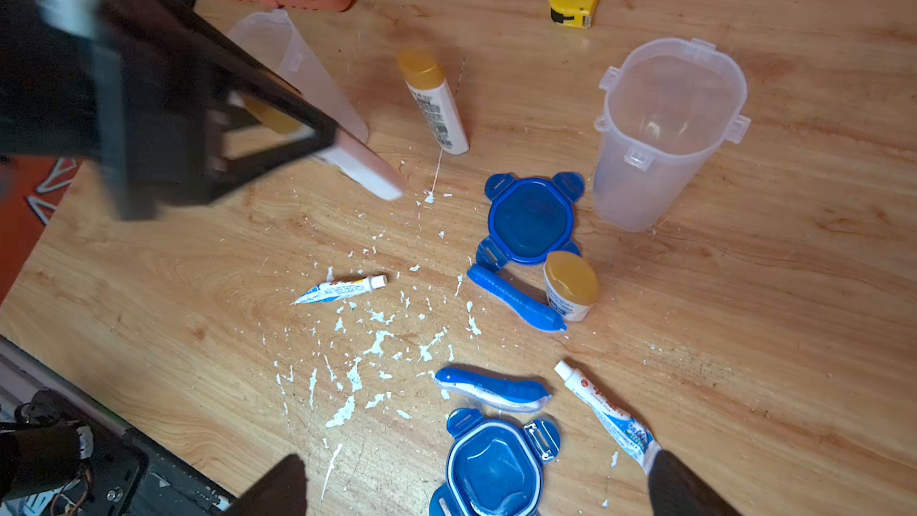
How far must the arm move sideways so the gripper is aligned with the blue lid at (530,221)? 49 millimeters to the right
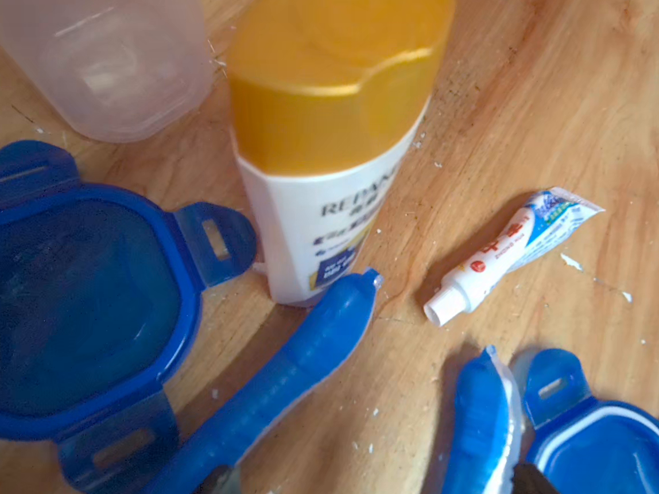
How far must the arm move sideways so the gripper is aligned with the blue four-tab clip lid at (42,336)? 113 millimeters to the left
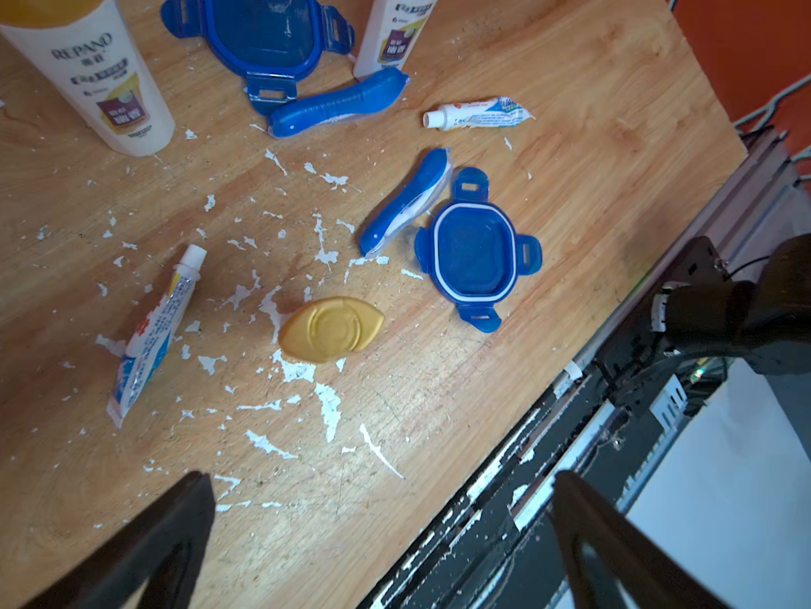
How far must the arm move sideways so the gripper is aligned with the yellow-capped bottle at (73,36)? 120 millimeters to the left
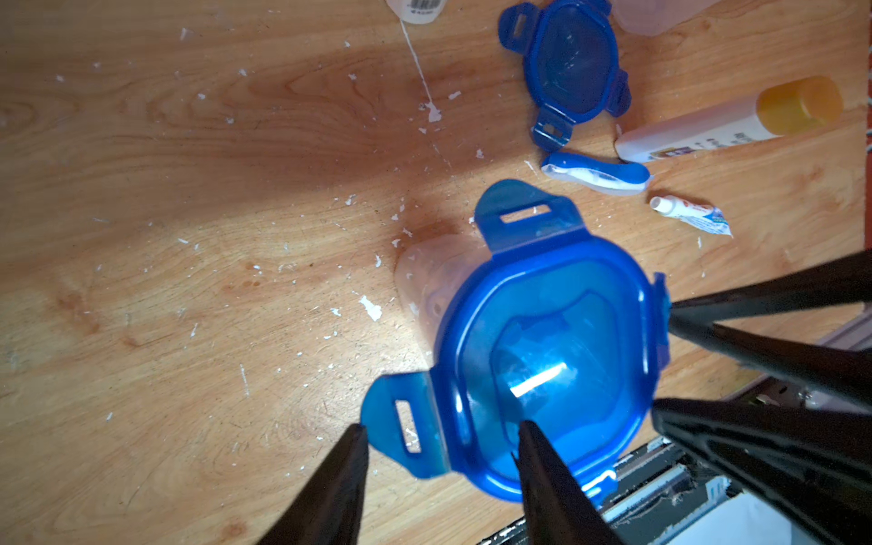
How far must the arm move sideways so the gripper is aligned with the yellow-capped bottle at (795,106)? 191 millimeters to the right
